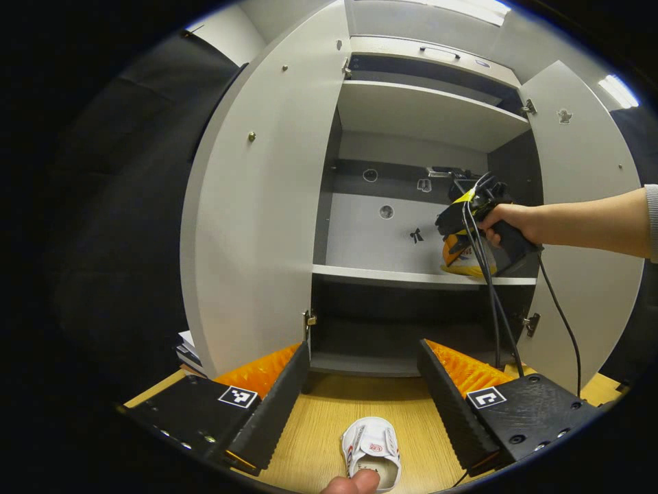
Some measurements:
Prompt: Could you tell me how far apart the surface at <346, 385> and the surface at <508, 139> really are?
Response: About 847 mm apart.

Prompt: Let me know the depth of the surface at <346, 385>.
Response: 417 mm.

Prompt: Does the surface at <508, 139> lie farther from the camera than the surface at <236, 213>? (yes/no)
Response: Yes.

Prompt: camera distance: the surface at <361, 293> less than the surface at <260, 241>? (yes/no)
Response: No.

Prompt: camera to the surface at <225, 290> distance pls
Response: Depth: 139 mm.

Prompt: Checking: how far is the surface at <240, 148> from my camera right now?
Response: I'd say 129 mm.

